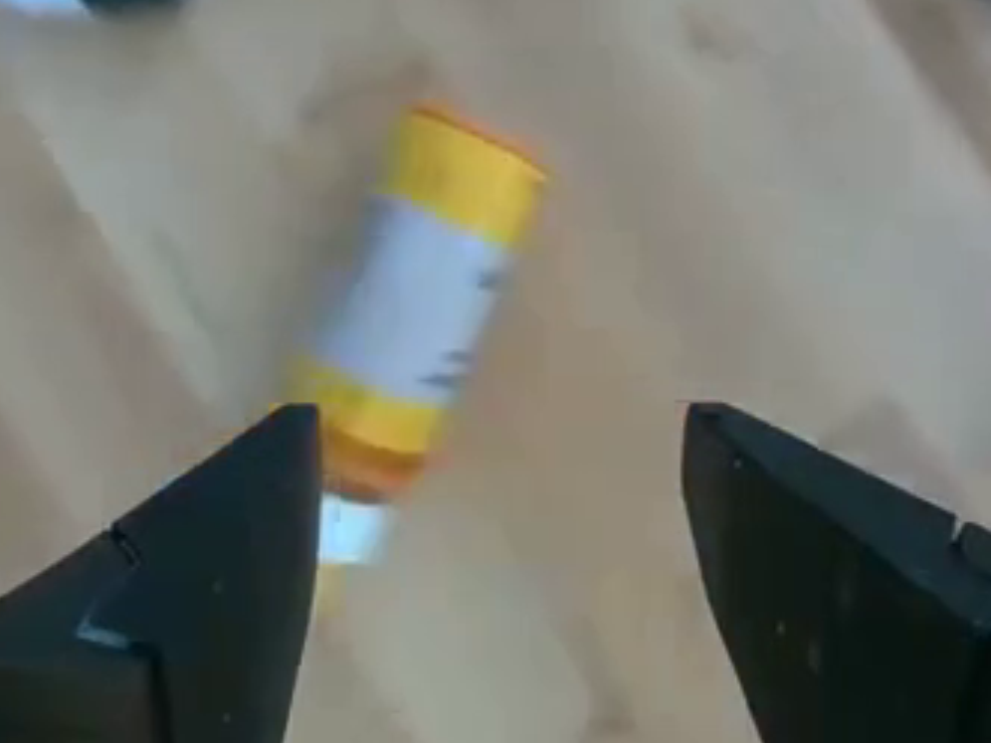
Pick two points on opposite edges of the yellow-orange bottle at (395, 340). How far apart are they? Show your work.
Physical size: about 2.9 cm
Edge pixels: (333, 315), (465, 369)
Size in the image = sqrt((465 - 333)^2 + (369 - 315)^2) = 143 px
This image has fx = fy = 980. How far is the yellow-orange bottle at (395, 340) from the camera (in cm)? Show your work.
Depth = focal length * physical size / size in the image = 980 * 2.9 / 143 = 19.9 cm
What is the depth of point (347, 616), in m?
0.227
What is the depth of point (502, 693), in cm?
22.3
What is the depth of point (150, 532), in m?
0.074
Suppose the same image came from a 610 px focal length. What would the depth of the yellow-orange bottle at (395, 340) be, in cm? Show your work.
Depth = focal length * physical size / size in the image = 610 * 2.9 / 143 = 12.4 cm
